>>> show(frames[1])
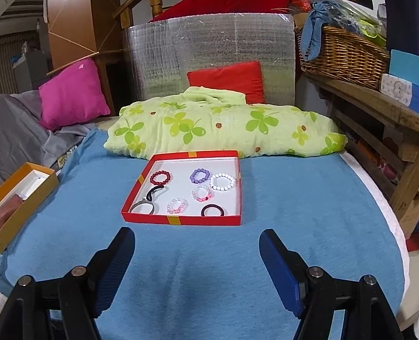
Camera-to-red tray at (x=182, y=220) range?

411 millimetres

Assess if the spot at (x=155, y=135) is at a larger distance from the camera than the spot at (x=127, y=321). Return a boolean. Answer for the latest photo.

true

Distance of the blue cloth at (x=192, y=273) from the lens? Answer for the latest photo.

323 millimetres

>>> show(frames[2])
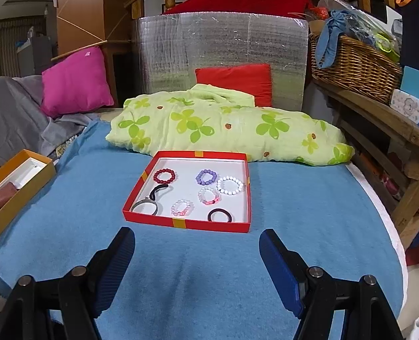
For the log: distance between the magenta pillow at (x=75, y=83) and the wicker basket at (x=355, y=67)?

1201 millimetres

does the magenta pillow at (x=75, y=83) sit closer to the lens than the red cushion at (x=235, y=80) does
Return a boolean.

true

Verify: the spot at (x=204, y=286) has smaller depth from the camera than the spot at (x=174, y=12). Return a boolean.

true

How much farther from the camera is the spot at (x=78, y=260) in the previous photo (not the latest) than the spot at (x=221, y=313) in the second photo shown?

85 millimetres

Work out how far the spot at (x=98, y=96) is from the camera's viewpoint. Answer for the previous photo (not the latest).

866 millimetres

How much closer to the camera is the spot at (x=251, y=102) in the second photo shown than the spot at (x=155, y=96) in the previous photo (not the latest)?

386 millimetres

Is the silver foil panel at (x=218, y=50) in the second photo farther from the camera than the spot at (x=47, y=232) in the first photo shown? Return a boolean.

true

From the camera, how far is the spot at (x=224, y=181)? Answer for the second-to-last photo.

528 millimetres

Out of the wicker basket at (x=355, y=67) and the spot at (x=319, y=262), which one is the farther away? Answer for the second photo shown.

the wicker basket at (x=355, y=67)

